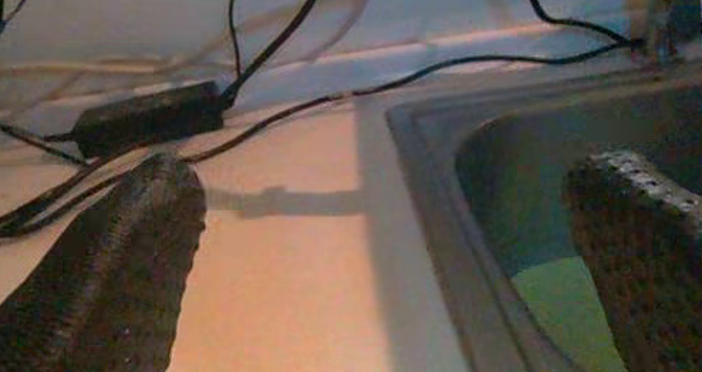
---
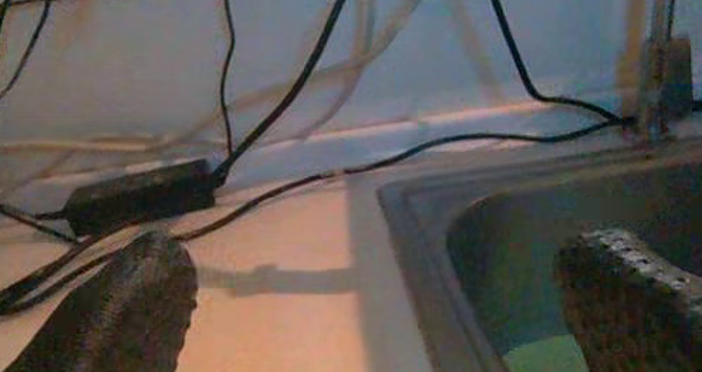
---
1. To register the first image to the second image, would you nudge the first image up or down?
down
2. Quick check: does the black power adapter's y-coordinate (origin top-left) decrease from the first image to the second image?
no
